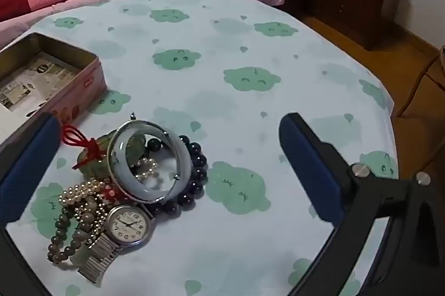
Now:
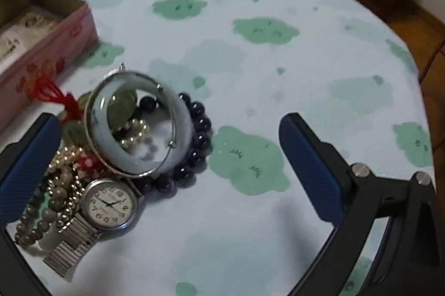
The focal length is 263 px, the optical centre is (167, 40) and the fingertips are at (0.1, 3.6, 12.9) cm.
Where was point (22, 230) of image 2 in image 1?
[53, 249]
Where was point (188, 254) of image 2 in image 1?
[192, 260]
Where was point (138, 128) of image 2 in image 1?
[148, 165]
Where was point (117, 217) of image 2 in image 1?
[135, 234]
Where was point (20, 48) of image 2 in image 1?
[35, 93]
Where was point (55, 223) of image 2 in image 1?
[85, 241]
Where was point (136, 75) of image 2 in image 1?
[147, 123]
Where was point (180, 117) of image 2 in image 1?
[182, 156]
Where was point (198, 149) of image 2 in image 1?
[197, 180]
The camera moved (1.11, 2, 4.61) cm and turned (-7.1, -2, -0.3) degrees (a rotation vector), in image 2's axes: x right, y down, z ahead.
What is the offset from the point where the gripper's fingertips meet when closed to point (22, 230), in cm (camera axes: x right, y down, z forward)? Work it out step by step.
Same point in image 1: (53, 249)
Lens distortion: too large to triangulate
Estimated depth: about 11.8 cm
Right of the camera: about -9.5 cm
Down from the camera: about 12.5 cm
From the fingertips = (right, down, depth) - fingertips = (-9.5, 12.5, 11.8) - (0.1, 3.6, 12.9) = (-9.6, 8.9, -1.1) cm
Between the fingers? no
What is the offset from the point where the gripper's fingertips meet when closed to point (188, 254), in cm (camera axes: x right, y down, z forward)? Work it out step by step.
Same point in image 1: (192, 260)
Lens distortion: too large to triangulate
Estimated depth: about 11.5 cm
Right of the camera: about 1.2 cm
Down from the camera: about 12.5 cm
From the fingertips = (right, down, depth) - fingertips = (1.2, 12.5, 11.5) - (0.1, 3.6, 12.9) = (1.1, 8.9, -1.4) cm
Between the fingers? no
